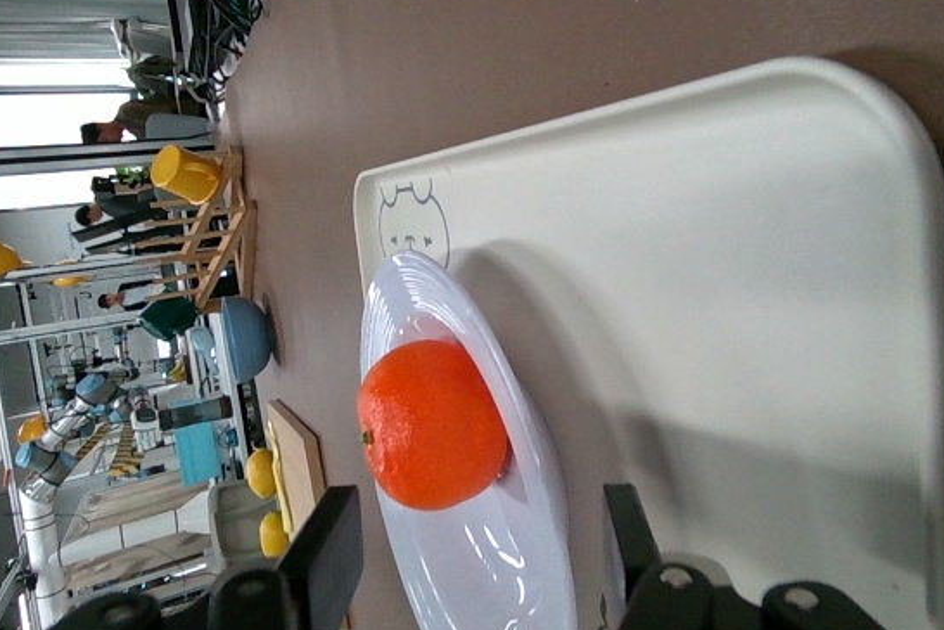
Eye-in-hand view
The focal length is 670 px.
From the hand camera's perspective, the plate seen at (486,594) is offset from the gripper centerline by 13.0 centimeters down.
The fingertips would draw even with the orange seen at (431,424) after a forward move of 10.1 centimeters.
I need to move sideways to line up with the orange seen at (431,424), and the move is 2.5 centimeters to the left.
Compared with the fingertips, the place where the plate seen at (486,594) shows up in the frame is lower.
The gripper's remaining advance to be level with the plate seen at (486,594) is 16.7 centimeters.
